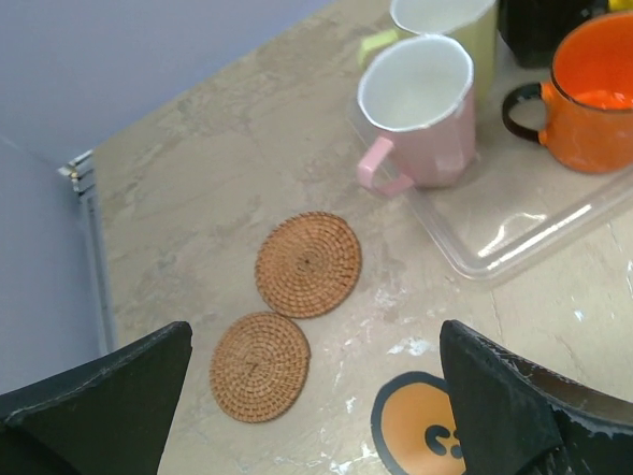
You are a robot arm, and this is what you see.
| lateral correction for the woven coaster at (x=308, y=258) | left 18 mm |
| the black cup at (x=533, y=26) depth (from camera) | 360 mm |
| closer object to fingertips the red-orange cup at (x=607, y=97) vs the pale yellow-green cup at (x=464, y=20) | the pale yellow-green cup |
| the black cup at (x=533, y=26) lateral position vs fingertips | right 181 mm |
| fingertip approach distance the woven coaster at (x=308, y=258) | 193 mm |
